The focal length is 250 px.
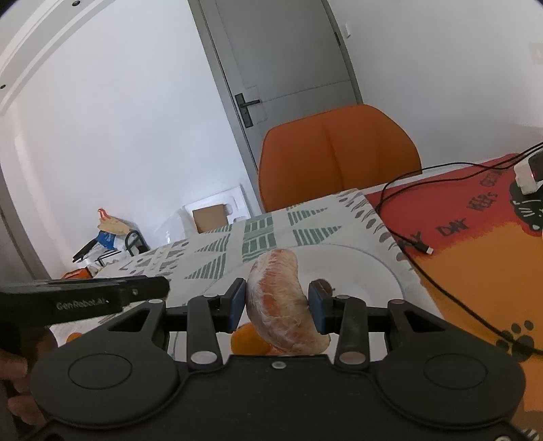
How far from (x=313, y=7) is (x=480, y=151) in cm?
143.4

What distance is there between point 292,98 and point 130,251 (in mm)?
1592

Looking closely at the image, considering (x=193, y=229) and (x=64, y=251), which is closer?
(x=193, y=229)

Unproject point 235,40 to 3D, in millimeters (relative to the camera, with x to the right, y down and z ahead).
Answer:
(-286, -1199, 1319)

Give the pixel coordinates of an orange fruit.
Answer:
(73, 337)

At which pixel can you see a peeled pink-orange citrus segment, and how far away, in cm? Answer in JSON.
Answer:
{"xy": [282, 302], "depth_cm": 11.3}

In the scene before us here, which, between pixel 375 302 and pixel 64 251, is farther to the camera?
pixel 64 251

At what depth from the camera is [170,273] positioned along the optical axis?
40.7cm

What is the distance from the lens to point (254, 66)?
140.2cm

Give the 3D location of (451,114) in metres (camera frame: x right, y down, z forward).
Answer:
(0.615, -0.394, 0.685)

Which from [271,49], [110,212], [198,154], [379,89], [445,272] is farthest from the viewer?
[110,212]

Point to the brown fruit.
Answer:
(322, 284)

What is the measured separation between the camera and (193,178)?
1702mm

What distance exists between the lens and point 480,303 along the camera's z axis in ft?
0.57

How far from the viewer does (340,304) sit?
0.09 metres

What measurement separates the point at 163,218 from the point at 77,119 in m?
1.17

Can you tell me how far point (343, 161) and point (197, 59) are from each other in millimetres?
1331

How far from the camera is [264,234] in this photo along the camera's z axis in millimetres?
426

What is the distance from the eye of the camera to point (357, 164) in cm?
71.9

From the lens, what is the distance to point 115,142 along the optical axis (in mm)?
1557
